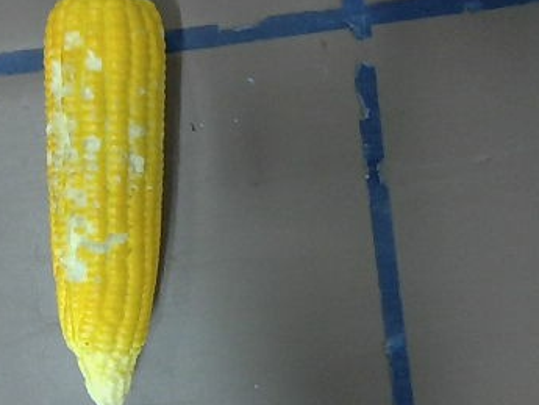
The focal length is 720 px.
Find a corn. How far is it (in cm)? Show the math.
Position in the image: (102, 33)
Edge pixels: (49, 200), (160, 200)
Size in the image = 160 - 49 = 111 px
Physical size ≈ 4.5 cm
Distance from the camera = focal length · physical size / size in the image = 720 · 4.5 / 111 = 29.2 cm
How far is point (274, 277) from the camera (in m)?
0.344
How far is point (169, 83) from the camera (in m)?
0.330
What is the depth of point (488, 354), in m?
0.352
